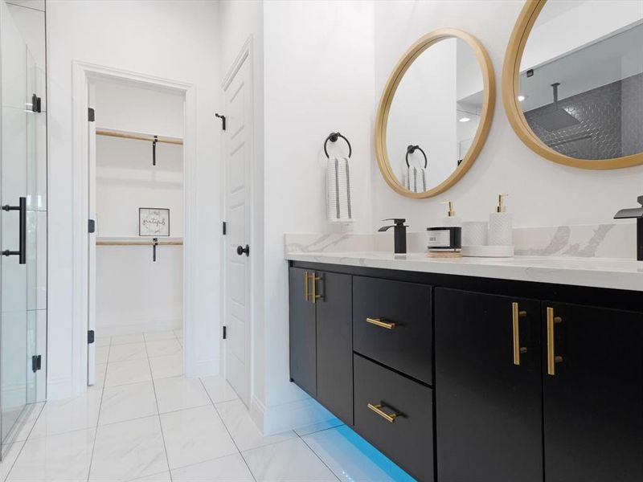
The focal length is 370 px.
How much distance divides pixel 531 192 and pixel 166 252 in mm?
3723

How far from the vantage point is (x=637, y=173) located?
1.08 metres

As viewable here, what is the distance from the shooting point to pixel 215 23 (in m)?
2.85

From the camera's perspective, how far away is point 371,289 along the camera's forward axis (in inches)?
51.3

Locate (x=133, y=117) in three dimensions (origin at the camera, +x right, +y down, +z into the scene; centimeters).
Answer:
(-196, -128, 383)

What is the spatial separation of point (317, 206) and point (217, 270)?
118 cm

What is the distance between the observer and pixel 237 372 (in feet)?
7.81

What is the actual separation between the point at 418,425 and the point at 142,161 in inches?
153

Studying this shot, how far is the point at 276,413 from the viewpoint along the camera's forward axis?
6.16 feet

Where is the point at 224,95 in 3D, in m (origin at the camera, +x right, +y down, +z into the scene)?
(-0.71, -1.08, 2.71)

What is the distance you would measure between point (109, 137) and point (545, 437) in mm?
4330

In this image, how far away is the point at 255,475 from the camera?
60.2 inches

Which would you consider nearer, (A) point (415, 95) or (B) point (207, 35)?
(A) point (415, 95)

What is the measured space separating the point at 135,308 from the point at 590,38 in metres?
4.18

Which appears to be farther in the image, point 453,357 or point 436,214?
point 436,214

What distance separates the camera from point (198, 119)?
2758 millimetres

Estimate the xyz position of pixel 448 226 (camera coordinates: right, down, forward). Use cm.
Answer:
(49, -5, 142)

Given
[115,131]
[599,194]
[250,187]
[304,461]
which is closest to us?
[599,194]

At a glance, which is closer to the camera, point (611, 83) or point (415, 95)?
point (611, 83)

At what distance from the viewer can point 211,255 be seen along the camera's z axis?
2783 mm

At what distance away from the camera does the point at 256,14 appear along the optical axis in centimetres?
197

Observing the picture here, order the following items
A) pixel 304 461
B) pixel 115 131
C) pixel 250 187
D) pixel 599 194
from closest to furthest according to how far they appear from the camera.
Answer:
pixel 599 194
pixel 304 461
pixel 250 187
pixel 115 131

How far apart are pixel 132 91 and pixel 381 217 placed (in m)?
3.19
